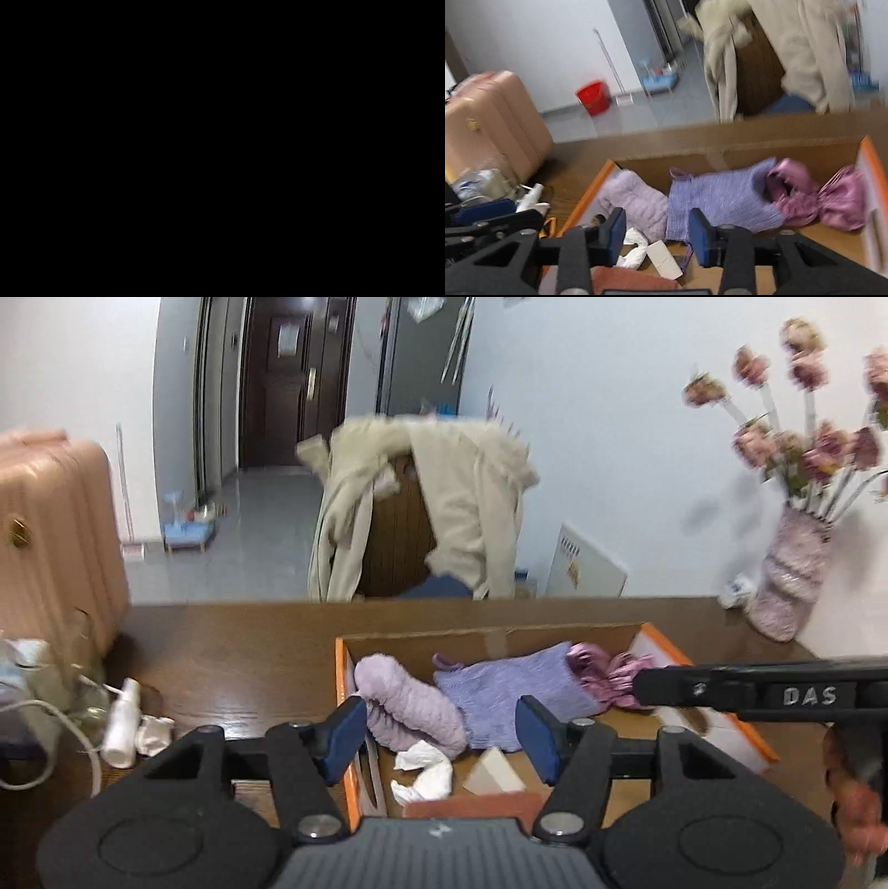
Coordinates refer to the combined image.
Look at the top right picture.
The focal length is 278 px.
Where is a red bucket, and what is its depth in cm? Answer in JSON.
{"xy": [591, 97], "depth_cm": 289.8}
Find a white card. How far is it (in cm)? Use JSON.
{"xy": [664, 258], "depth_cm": 26.5}
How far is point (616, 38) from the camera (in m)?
2.561
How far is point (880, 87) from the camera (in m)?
1.134
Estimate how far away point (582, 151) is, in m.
0.606
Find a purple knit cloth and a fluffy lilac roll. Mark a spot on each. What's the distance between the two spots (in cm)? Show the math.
Purple knit cloth: at (715, 196), depth ~ 30.0 cm
Fluffy lilac roll: at (634, 204), depth ~ 31.7 cm
Gap in the image plane ~ 9.3 cm
Depth gap = 31.7 - 30.0 = 1.7 cm
Distance = sqrt(gap in the image plane**2 + depth gap**2) = sqrt(9.3**2 + 1.7**2) = 9.5 cm
